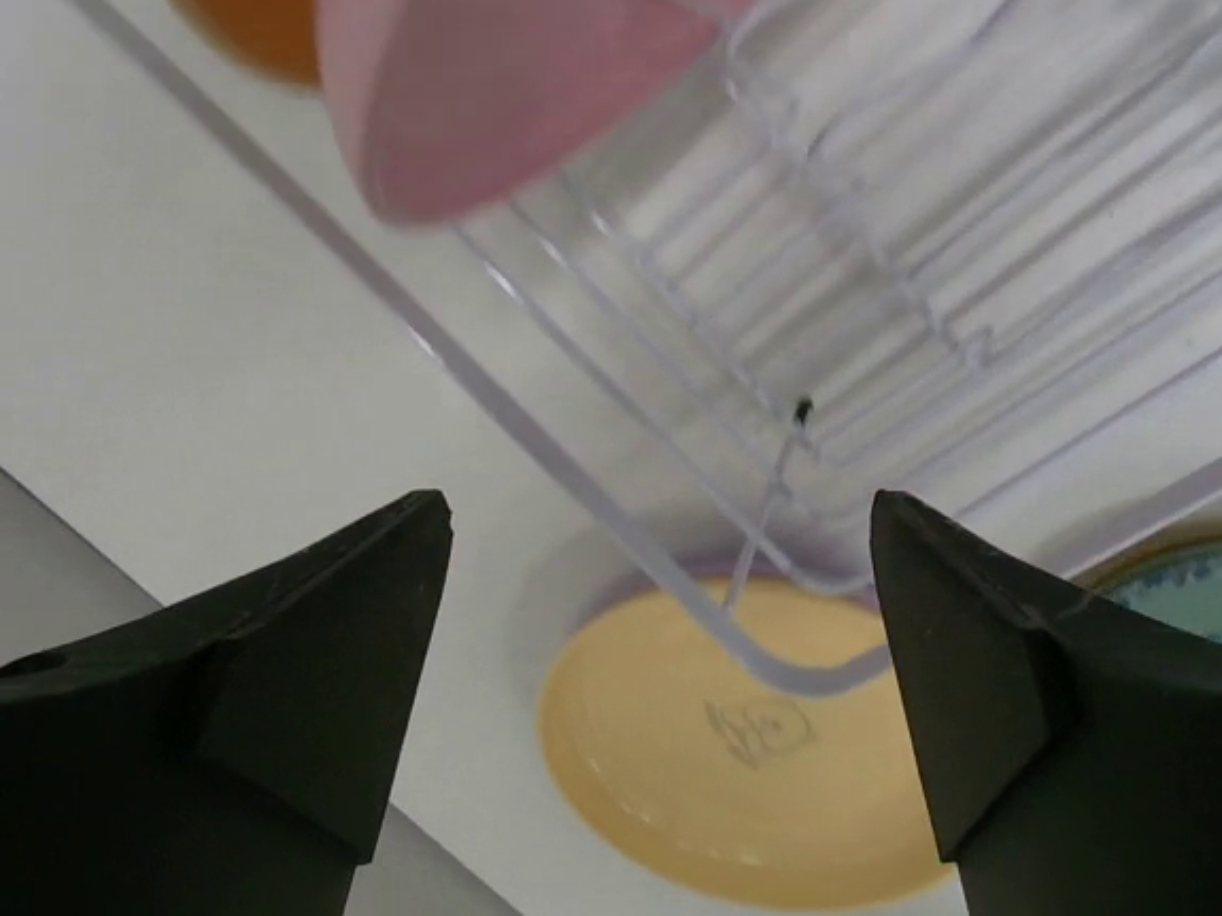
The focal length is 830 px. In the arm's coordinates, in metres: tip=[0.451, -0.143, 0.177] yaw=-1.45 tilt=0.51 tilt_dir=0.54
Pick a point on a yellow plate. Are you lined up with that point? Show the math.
Yellow plate: at (757, 798)
Where the gripper would land: (769, 278)
Offset right in the picture: about 0.003 m
Offset up in the picture: about -0.253 m
Picture right, in the arm's axes = (cos(yaw), sin(yaw)) = (cos(-1.45), sin(-1.45)) = (0.121, -0.993)
Picture up, in the arm's axes = (-sin(yaw), cos(yaw)) = (0.993, 0.121)
Move = offset right * picture right + offset up * picture up = 0.003 * (0.121, -0.993) + (-0.253) * (0.993, 0.121) = (-0.251, -0.034) m
New position = tip + move = (0.451, -0.143) + (-0.251, -0.034) = (0.200, -0.177) m
Length of the move = sqrt((-0.251)^2 + (-0.034)^2) = 0.253 m
Lined up (within 0.02 m)? 0.253 >= 0.02, so no
